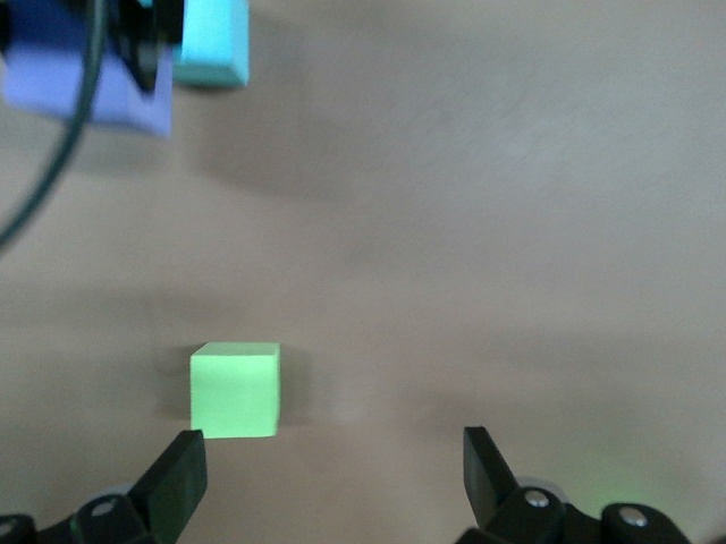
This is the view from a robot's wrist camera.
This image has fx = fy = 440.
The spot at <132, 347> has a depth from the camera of 36.2 centimeters.
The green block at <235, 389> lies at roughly 31.0 centimeters from the camera.
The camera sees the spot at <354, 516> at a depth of 40.1 centimeters.
